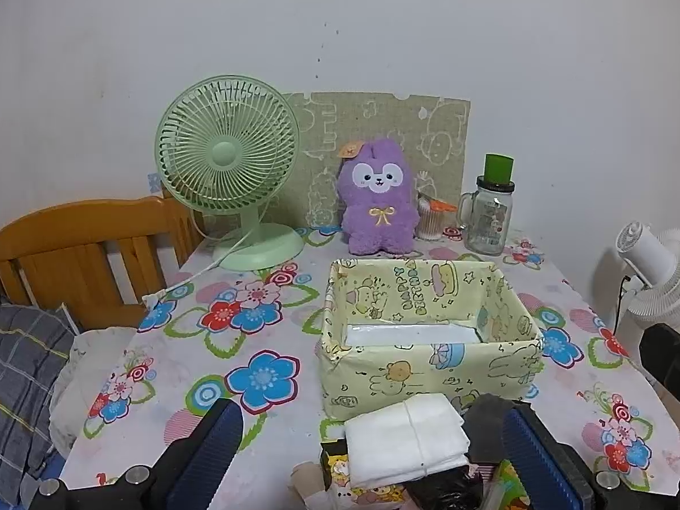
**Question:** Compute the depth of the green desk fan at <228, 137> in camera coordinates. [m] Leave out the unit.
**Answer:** 0.405

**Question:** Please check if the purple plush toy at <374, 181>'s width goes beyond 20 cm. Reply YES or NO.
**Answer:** NO

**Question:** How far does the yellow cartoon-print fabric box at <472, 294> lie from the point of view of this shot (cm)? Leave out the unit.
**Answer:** 41.4

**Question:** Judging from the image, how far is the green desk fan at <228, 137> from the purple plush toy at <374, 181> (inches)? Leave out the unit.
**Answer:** 10.6

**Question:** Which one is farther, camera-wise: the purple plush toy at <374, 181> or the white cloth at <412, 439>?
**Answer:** purple plush toy

